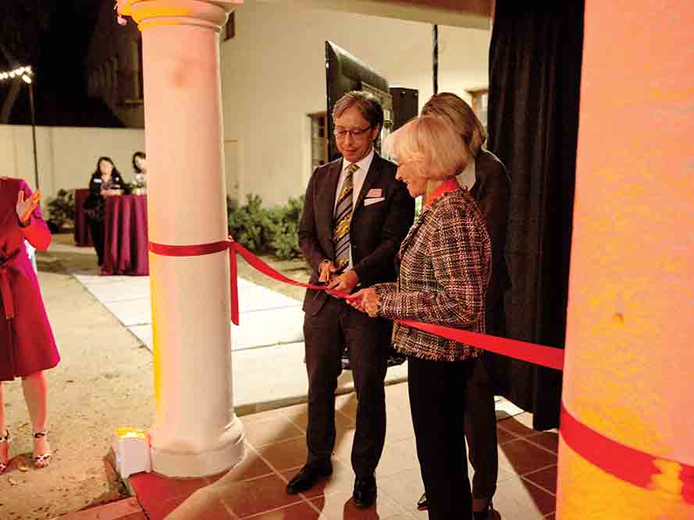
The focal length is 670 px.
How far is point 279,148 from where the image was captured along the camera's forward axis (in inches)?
481

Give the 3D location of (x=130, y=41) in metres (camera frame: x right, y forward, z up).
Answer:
(-6.52, 20.14, 6.59)

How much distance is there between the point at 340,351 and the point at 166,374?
3.02 ft

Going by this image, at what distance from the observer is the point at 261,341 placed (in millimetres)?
6034

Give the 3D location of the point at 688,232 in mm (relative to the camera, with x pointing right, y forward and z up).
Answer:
(426, 827, 34)

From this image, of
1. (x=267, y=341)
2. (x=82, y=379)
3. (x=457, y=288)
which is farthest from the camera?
(x=267, y=341)

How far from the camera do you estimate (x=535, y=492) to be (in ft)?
10.3

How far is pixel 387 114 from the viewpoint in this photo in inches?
217

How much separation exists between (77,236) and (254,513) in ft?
38.2

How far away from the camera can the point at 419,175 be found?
212 centimetres

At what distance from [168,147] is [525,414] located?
8.72 feet

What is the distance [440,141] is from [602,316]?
4.04 ft

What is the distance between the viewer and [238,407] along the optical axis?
4260 mm

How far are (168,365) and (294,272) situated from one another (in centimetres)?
674

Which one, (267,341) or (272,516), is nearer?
(272,516)

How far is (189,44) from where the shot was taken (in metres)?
3.05

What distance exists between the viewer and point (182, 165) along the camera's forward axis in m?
3.13

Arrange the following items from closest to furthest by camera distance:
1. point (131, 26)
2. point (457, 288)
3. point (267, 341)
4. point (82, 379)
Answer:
point (457, 288), point (82, 379), point (267, 341), point (131, 26)

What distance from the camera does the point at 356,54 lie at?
987cm

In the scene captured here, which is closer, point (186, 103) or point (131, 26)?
point (186, 103)

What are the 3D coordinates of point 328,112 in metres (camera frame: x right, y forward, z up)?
(-0.13, 4.68, 1.04)

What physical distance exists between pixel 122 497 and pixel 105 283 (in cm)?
633

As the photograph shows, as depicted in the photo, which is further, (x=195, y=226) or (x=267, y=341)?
(x=267, y=341)
